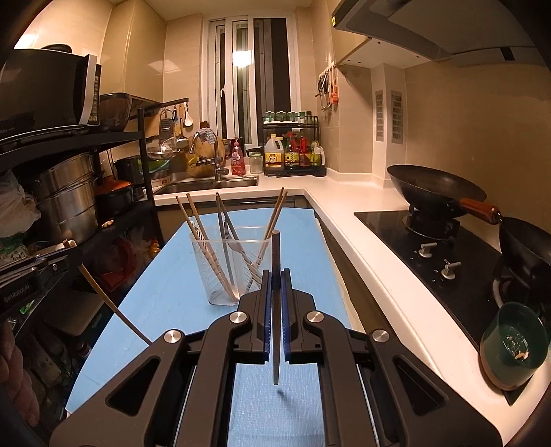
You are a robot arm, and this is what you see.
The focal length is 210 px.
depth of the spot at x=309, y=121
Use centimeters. 135.8 centimeters
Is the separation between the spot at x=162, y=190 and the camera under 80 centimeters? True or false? false
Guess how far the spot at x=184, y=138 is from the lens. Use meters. 1.382 meters
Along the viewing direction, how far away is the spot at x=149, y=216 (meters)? 1.013 meters
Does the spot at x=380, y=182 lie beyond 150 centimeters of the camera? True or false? false
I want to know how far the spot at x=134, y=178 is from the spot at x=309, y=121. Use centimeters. 120.4 centimeters
